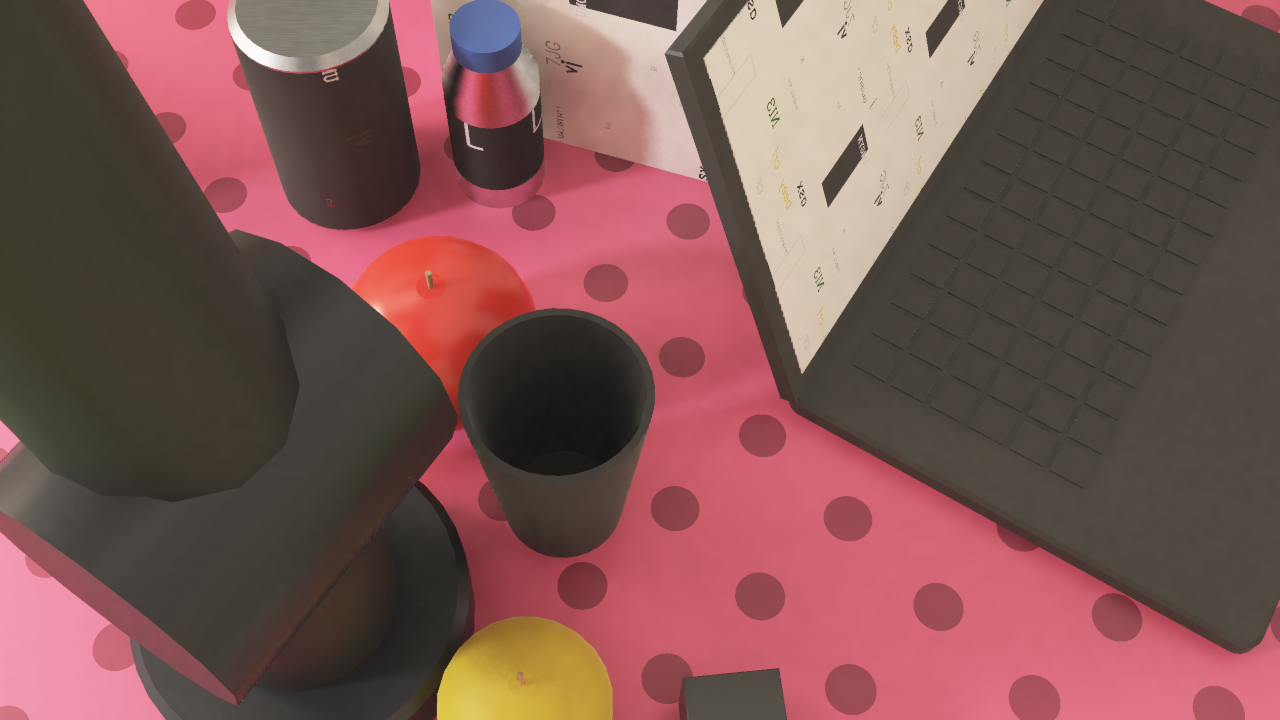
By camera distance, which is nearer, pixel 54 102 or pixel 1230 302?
pixel 54 102

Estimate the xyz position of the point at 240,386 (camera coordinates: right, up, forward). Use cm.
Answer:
(-10.7, -0.7, 38.2)

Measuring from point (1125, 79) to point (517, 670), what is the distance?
0.431 metres

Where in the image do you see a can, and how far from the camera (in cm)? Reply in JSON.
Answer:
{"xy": [330, 105], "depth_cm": 59.1}

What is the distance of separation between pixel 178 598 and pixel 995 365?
1.247 feet

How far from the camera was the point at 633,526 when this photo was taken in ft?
1.992

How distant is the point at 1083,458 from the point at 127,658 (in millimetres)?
407

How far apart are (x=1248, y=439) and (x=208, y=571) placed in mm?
446

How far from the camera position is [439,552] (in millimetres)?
563

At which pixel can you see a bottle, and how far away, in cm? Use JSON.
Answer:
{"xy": [493, 106], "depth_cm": 61.9}

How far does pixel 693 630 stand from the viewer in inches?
23.07

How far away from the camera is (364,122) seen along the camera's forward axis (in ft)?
2.000

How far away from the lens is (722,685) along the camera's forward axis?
0.538 metres

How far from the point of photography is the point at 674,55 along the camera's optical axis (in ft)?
1.578

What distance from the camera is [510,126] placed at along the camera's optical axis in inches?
24.87

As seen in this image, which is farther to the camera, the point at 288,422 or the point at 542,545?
the point at 542,545

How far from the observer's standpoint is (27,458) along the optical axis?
402 millimetres

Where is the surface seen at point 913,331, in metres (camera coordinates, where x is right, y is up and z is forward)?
(0.123, 0.013, 0.641)

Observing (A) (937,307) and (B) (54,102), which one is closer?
(B) (54,102)
